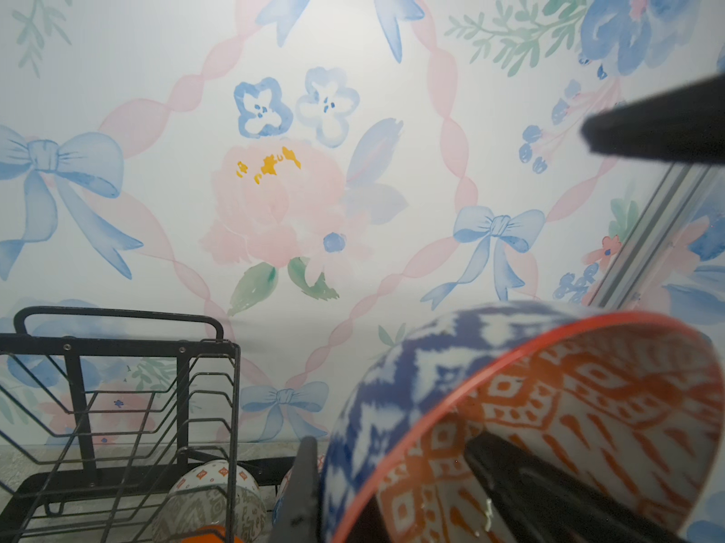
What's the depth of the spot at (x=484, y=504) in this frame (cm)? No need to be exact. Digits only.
13

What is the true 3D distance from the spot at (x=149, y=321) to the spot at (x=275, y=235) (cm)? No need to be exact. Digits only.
20

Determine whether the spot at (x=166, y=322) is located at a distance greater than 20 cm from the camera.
yes

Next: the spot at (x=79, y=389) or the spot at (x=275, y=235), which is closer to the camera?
spot at (x=79, y=389)

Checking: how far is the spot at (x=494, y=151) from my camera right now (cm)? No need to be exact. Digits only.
43

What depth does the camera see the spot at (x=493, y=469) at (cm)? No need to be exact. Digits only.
9

